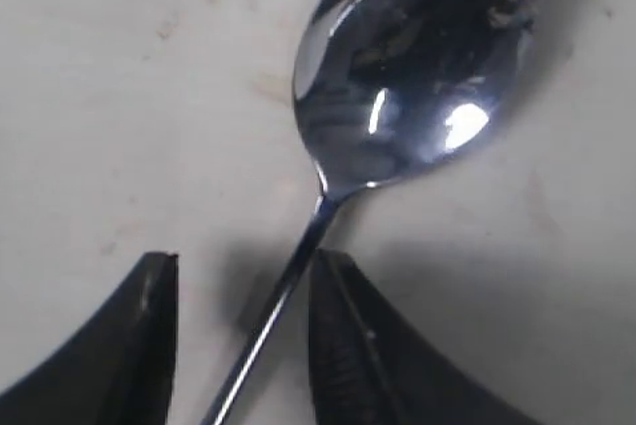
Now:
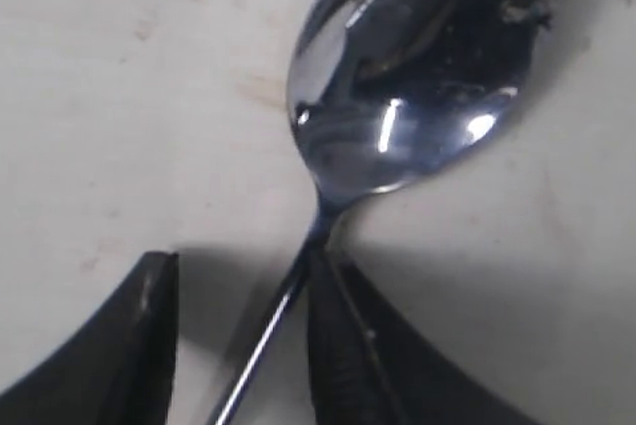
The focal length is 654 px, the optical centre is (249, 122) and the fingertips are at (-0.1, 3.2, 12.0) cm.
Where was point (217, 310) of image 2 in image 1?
[223, 295]
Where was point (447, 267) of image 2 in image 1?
[441, 258]
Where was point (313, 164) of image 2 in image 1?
[316, 157]
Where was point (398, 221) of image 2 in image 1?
[396, 213]
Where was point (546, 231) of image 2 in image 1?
[533, 225]
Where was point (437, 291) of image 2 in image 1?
[430, 280]
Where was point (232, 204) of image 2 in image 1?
[239, 196]
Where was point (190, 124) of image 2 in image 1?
[204, 121]
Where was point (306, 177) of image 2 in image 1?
[310, 169]
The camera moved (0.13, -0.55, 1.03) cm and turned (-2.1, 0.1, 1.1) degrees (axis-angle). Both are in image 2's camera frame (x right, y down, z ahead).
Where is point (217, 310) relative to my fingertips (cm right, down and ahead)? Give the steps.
Match in image 1: (223, 295)
Lens distortion: small
With the camera's turn undone = (223, 295) rotated by (2.1, -0.1, -1.1) degrees = (225, 270)
Shift in y = 270 - 310 = -40 px
Pixels from centre = 270 - 122 = 148 px
Depth = (focal length * move down - pixels from centre * move ahead) / shift = (654 * (-0.55) - 148 * 1.03) / (-40) = (-359.7 - 152.44) / (-40) = -512.14 / (-40) = 12.8 cm
Right of the camera = (x - centre x) * depth / focal length = (217 - 249) * 12.8 / 654 = -0.6 cm
Down from the camera = (y - centre y) * depth / focal length = (310 - 122) * 12.8 / 654 = 3.7 cm
Offset = (right, down, depth) - fingertips = (-0.6, 3.7, 12.8) - (-0.1, 3.2, 12.0) = (-0.5, 0.5, 0.8) cm
Would closing now pinch that exact spot? maybe
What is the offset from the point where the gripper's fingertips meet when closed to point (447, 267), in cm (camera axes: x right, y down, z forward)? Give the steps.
Match in image 1: (441, 258)
Lens distortion: small
With the camera's turn undone = (441, 258) rotated by (2.1, -0.1, -1.1) degrees = (441, 229)
Shift in y = 229 - 267 = -38 px
Pixels from centre = 229 - 122 = 107 px
Depth = (focal length * move down - pixels from centre * move ahead) / shift = (654 * (-0.55) - 107 * 1.03) / (-38) = (-359.7 - 110.21) / (-38) = -469.91 / (-38) = 12.4 cm
Right of the camera = (x - centre x) * depth / focal length = (447 - 249) * 12.4 / 654 = 3.8 cm
Down from the camera = (y - centre y) * depth / focal length = (267 - 122) * 12.4 / 654 = 2.7 cm
Offset = (right, down, depth) - fingertips = (3.8, 2.7, 12.4) - (-0.1, 3.2, 12.0) = (3.9, -0.5, 0.4) cm
Would closing now pinch that exact spot? maybe
